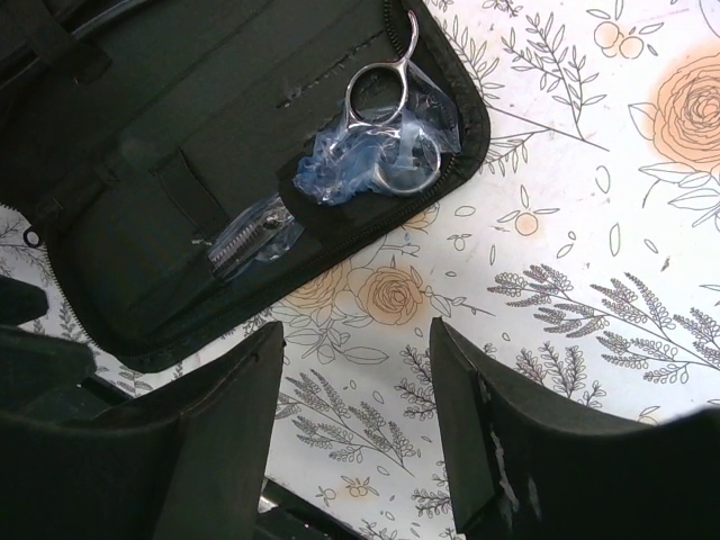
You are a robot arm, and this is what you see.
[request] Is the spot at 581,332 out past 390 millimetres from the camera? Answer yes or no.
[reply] no
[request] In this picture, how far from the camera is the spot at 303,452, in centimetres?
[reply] 21.8 centimetres, roughly.
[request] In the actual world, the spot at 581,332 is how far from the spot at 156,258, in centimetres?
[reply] Straight line: 19.6 centimetres.
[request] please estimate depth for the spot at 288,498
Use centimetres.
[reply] About 22.5 centimetres.
